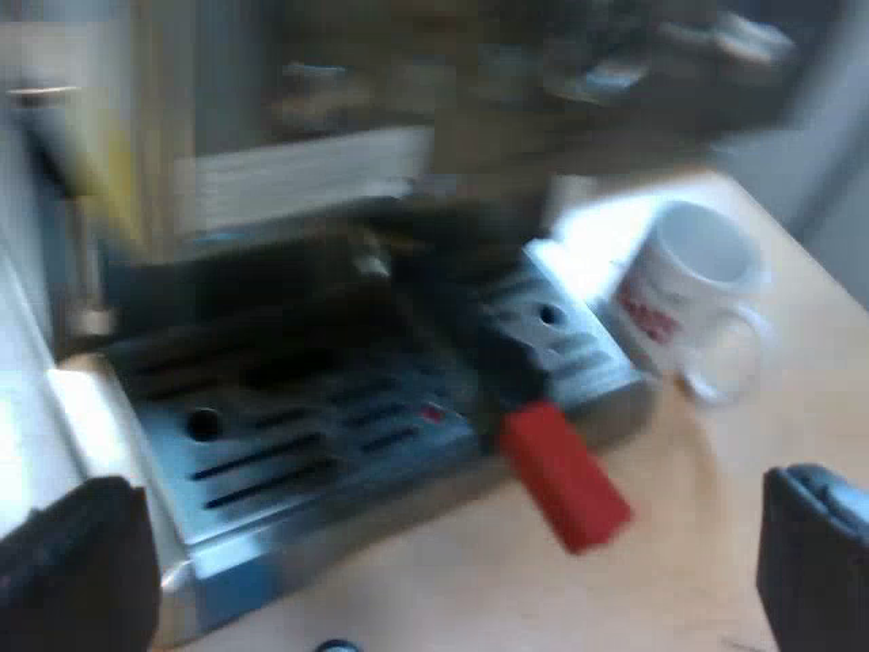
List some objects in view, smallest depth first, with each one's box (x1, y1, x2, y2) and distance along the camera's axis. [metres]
espresso machine: [4, 0, 840, 645], 0.220 m
red block: [500, 401, 631, 554], 0.252 m
white mug: [614, 201, 771, 403], 0.509 m

